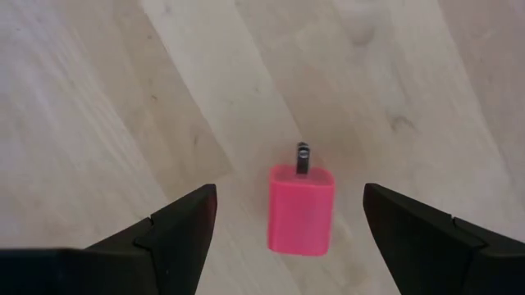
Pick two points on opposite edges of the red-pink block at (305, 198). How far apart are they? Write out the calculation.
True span ≈ 3.1 cm
Edge pixels: (269, 197), (333, 200)
Span in pixels = √((333 - 269)² + (200 - 197)²) = 64 px
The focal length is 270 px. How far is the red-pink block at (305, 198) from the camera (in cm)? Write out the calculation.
Depth = focal length · true span / span in pixels = 270 · 3.1 / 64 = 13.1 cm
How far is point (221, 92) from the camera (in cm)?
15.8
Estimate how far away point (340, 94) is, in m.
0.152
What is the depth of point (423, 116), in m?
0.150
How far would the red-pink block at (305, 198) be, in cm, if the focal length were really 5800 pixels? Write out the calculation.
Depth = focal length · true span / span in pixels = 5800 · 3.1 / 64 = 280.9 cm
